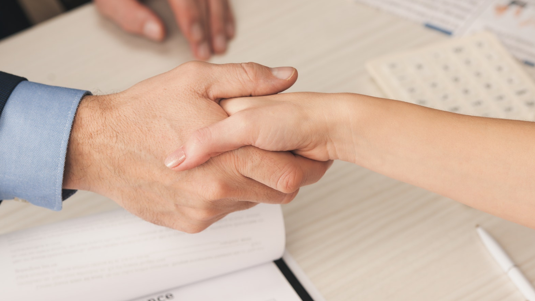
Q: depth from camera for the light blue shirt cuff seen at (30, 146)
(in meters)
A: 0.486
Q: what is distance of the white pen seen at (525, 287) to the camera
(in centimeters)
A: 48.7
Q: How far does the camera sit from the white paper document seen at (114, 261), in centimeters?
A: 46.7
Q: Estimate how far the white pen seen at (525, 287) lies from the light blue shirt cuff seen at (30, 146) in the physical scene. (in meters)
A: 0.351
